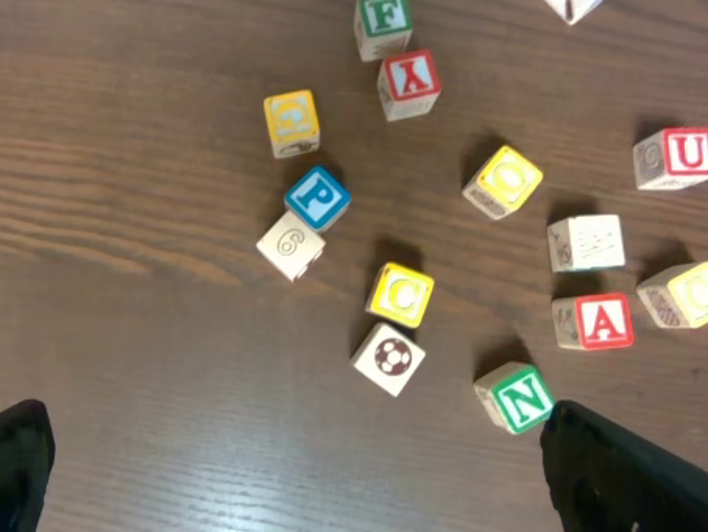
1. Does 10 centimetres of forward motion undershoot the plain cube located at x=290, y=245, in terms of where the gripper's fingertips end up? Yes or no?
Yes
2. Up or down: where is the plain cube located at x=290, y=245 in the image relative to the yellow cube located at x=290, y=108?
down
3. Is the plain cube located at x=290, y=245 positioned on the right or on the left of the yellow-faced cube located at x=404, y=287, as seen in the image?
left
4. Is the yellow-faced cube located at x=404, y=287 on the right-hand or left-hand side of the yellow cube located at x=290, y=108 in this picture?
right
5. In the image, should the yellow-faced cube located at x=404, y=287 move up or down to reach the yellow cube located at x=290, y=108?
up
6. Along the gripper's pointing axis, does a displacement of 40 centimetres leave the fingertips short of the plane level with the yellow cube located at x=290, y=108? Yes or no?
No
